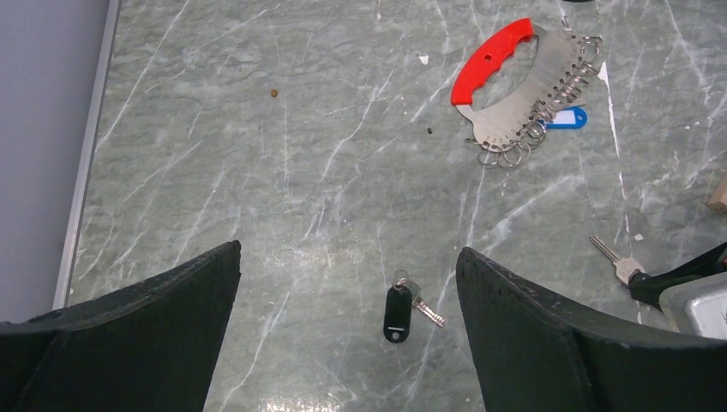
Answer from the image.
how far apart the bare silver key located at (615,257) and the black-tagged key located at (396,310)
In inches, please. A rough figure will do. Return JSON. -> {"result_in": 8}
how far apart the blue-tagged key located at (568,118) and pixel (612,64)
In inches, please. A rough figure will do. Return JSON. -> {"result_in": 3}
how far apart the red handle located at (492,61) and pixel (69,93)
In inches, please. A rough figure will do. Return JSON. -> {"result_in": 17}
